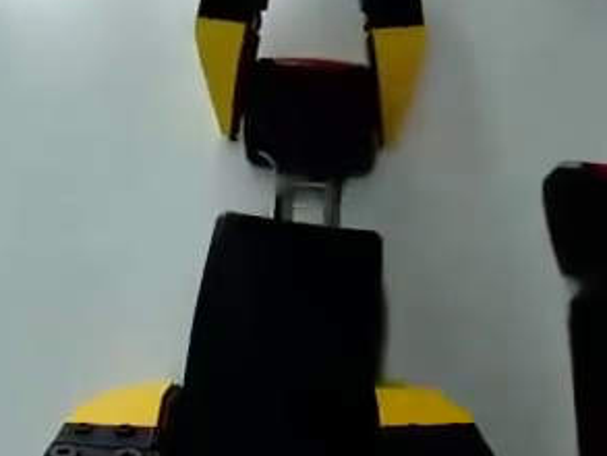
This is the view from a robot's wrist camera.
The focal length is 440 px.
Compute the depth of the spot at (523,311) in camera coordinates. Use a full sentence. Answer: From where the picture was taken, the spot at (523,311) is about 150 millimetres away.
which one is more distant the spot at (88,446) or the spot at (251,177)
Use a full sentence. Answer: Between the spot at (88,446) and the spot at (251,177), the object deeper in the scene is the spot at (251,177).
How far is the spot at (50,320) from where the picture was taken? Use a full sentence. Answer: The estimated depth of the spot at (50,320) from the camera is 139 millimetres.
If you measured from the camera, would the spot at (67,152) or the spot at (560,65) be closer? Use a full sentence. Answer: The nearer to the camera, of the spot at (67,152) and the spot at (560,65), is the spot at (67,152).
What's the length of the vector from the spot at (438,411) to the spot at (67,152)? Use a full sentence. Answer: The direct distance between the spot at (438,411) and the spot at (67,152) works out to 179 millimetres.
